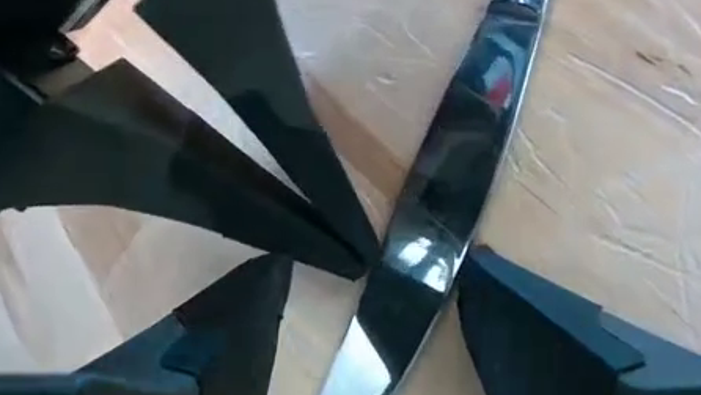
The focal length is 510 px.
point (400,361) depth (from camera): 10.5cm
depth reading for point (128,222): 15.7cm
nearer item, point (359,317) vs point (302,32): point (359,317)
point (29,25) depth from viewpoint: 8.6cm
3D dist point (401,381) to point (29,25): 9.7cm
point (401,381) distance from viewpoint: 10.4cm
